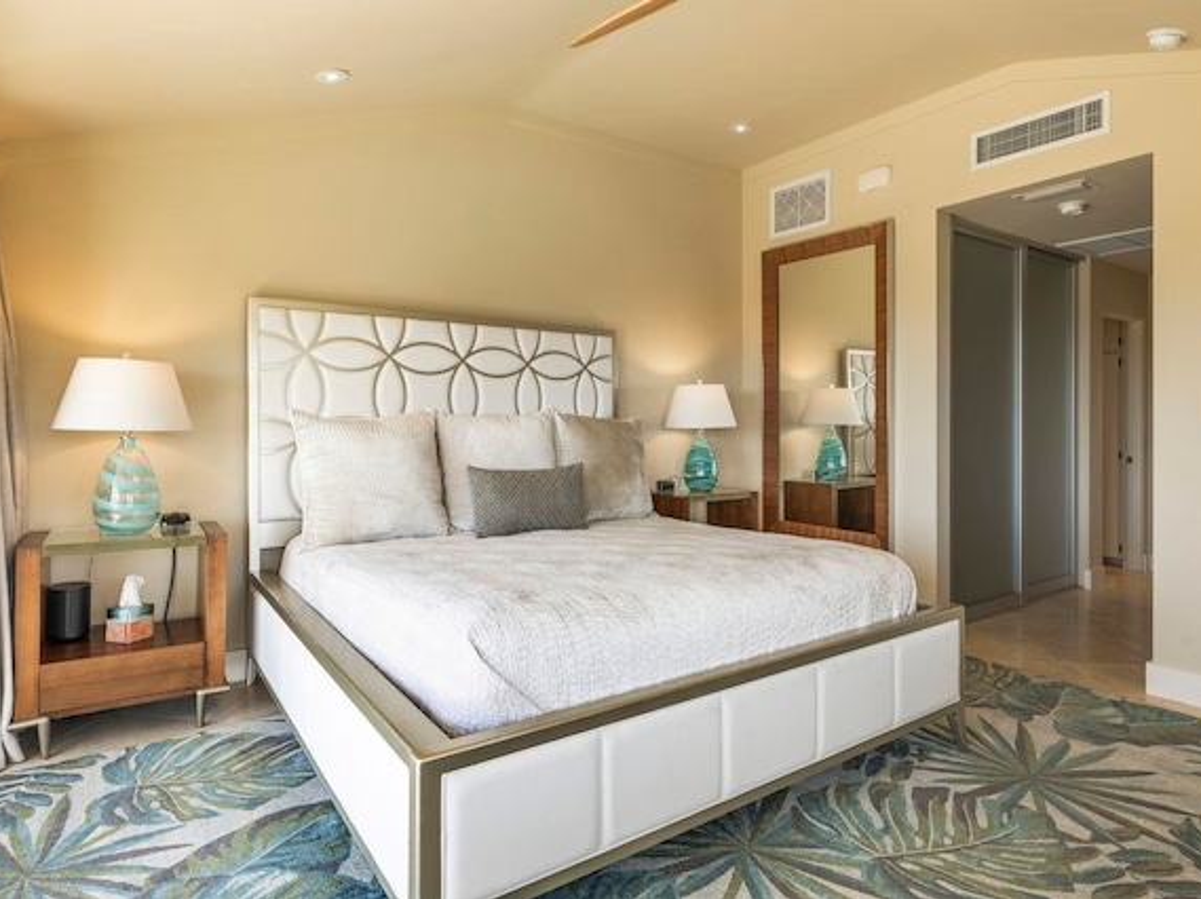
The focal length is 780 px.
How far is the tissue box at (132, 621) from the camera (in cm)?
302.3
